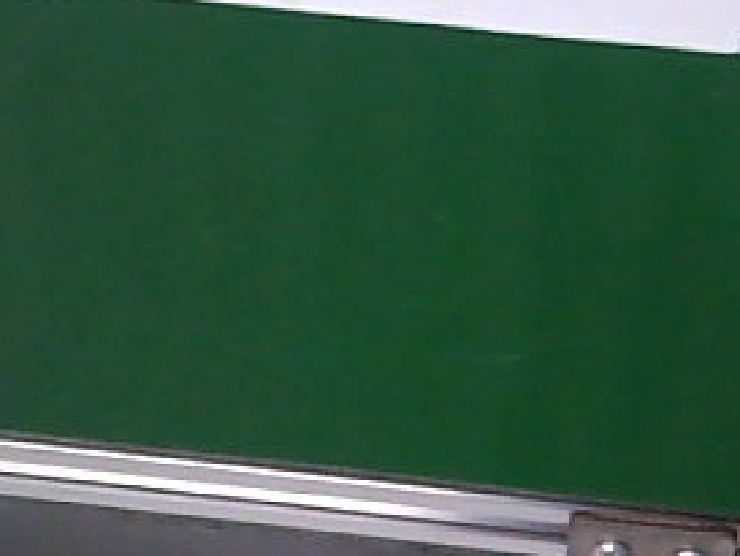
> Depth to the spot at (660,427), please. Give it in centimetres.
Its depth is about 27.3 cm.
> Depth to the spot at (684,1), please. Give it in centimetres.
Its depth is about 48.7 cm.
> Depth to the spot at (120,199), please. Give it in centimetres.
Its depth is about 32.6 cm.
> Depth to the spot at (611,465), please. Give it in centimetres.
Its depth is about 26.7 cm.
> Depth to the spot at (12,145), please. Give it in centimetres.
Its depth is about 34.0 cm.
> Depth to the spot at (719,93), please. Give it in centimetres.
Its depth is about 34.6 cm.
